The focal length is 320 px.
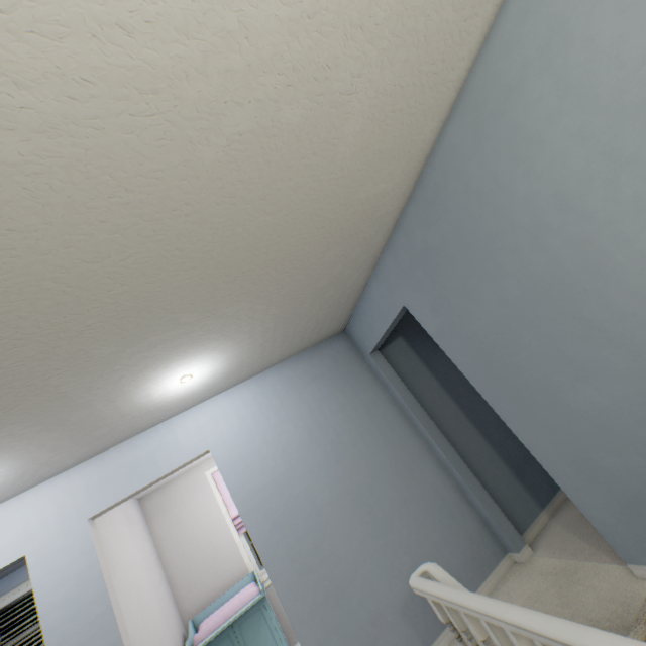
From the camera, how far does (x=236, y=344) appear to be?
2.39m

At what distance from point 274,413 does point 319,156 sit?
223 centimetres

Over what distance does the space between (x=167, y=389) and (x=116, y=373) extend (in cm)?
52

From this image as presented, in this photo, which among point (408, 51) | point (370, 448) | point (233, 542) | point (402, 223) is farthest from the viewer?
point (233, 542)

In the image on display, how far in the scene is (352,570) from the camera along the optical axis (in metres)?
2.45

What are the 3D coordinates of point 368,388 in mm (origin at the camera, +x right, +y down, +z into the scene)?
(466, 660, 3275)

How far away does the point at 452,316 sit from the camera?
2217mm

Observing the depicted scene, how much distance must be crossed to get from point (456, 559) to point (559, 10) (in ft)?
11.2

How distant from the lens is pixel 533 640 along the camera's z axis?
0.90 m

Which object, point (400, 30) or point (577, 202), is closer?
point (400, 30)

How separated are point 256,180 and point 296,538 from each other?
2.53 meters

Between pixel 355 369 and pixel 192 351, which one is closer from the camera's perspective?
pixel 192 351

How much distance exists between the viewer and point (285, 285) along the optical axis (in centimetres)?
212

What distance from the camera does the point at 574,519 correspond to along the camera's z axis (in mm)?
2686

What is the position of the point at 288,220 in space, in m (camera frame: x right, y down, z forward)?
(-0.18, -0.52, 1.64)

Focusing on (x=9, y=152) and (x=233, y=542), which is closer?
(x=9, y=152)

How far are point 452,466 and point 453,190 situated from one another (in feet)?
7.67

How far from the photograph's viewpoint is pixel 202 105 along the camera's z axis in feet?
3.30

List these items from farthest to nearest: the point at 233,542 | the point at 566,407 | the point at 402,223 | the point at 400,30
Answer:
the point at 233,542 → the point at 402,223 → the point at 566,407 → the point at 400,30

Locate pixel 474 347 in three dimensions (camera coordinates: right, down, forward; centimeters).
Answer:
(102, 17, 216)

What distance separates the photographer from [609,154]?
1253mm

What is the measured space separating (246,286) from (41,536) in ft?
7.45

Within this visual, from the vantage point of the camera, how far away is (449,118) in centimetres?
171
